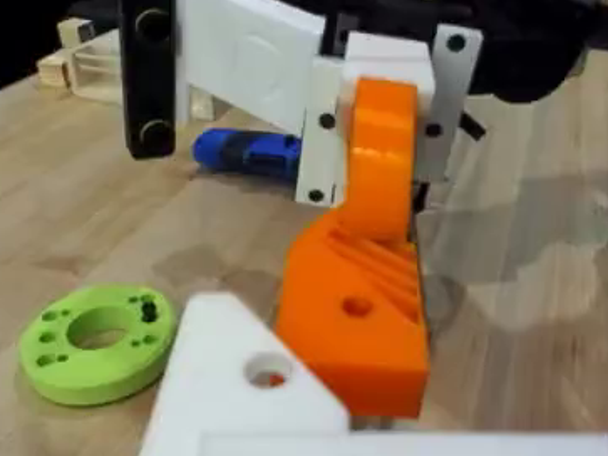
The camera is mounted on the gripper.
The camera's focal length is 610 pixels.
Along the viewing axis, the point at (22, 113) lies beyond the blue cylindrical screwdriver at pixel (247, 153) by 0.14 m.
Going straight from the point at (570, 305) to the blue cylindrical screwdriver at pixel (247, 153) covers 0.29 m.
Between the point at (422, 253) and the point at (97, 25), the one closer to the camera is the point at (422, 253).
